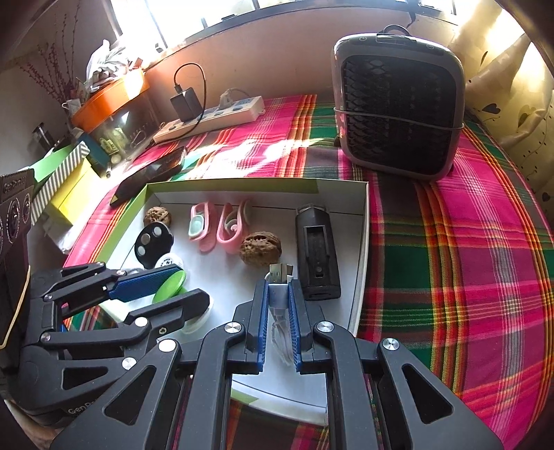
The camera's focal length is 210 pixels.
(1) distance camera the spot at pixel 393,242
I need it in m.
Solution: Its depth is about 0.143 meters.
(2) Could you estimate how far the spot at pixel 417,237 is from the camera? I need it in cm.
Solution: The camera is 13.9 centimeters from the spot at pixel 417,237.
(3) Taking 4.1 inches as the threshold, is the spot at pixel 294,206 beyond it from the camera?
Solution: Yes
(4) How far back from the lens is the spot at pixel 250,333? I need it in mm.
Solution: I'd say 75 millimeters.
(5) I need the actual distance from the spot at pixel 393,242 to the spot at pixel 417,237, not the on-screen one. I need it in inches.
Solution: I get 0.9 inches.
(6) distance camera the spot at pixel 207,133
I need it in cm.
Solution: Its depth is about 35.5 centimeters.
